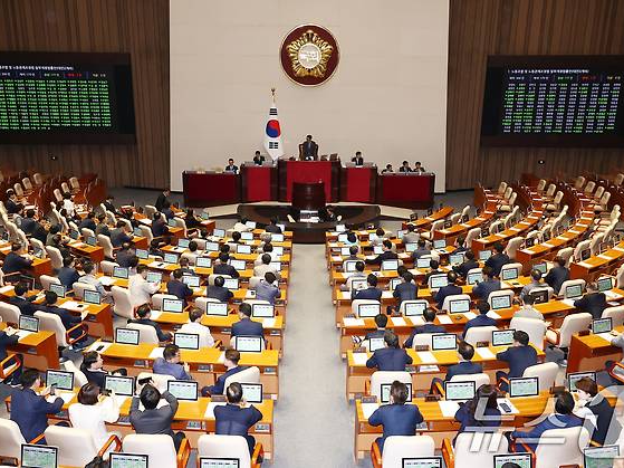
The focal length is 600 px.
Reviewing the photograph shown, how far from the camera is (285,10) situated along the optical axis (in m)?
21.0

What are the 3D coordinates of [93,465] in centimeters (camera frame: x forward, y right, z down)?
(527, -192, 203)

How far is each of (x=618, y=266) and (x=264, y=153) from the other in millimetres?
12909

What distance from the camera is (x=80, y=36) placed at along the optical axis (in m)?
21.8

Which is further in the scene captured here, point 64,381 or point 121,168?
point 121,168

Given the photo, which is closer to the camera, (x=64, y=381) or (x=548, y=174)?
(x=64, y=381)

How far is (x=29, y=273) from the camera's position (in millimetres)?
12254

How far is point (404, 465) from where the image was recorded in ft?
18.7

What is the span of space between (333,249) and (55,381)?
7.73 m

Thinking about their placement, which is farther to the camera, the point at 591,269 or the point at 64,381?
the point at 591,269

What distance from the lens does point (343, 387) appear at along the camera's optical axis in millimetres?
9310

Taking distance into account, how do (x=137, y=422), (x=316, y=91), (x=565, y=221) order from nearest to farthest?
(x=137, y=422)
(x=565, y=221)
(x=316, y=91)

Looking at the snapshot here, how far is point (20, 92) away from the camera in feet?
70.6

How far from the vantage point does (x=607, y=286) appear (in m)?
10.9

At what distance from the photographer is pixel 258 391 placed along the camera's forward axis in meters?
7.00

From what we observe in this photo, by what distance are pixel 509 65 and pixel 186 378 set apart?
59.3 ft

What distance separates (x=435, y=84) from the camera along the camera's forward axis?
71.1ft

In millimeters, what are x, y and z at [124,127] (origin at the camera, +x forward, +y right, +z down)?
(22165, -6914, -3908)

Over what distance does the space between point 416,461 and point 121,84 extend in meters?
19.3

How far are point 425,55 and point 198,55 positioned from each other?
8.07m

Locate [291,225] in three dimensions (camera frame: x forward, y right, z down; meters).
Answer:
(17.29, -0.58, -0.26)

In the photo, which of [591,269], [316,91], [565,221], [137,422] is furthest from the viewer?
[316,91]

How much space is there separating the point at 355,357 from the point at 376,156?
14784 millimetres
